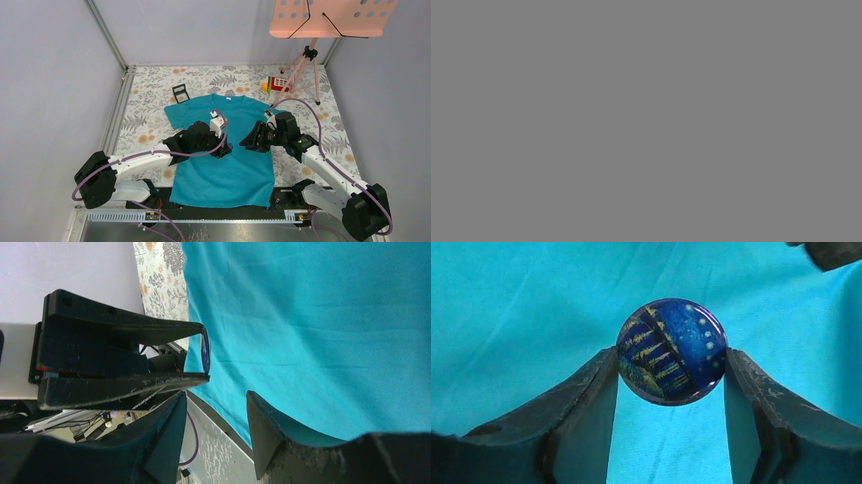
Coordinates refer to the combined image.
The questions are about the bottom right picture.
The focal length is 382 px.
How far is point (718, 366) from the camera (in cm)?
14.6
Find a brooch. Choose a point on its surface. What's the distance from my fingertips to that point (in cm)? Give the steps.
Where the fingertips would meet: at (675, 359), depth ≈ 14.9 cm
Brooch: at (671, 352), depth ≈ 14.2 cm
Ahead = object depth - fingertip depth = 14.2 - 14.9 = -0.7 cm
Right of the fingertips ≈ -0.1 cm
Down from the fingertips ≈ -0.4 cm
Distance = √(ahead² + right² + down²) = √((-0.7)² + (-0.1)² + (-0.4)²) = 0.8 cm
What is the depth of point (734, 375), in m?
0.12
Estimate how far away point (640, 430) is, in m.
0.25
